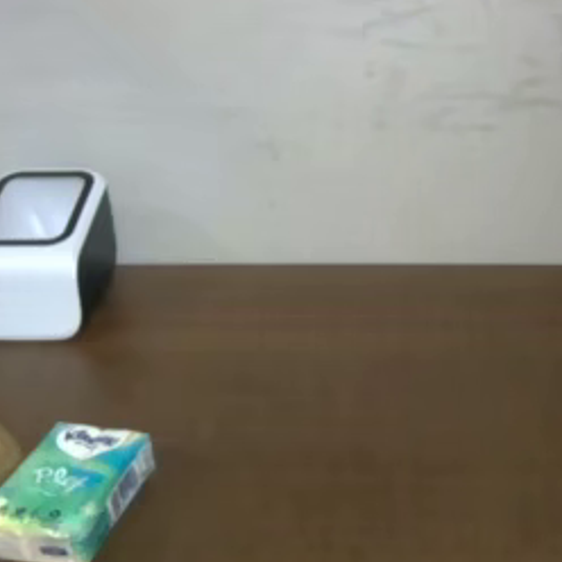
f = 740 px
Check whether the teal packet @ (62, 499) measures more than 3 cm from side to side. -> yep
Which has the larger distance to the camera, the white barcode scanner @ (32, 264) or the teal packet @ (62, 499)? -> the white barcode scanner
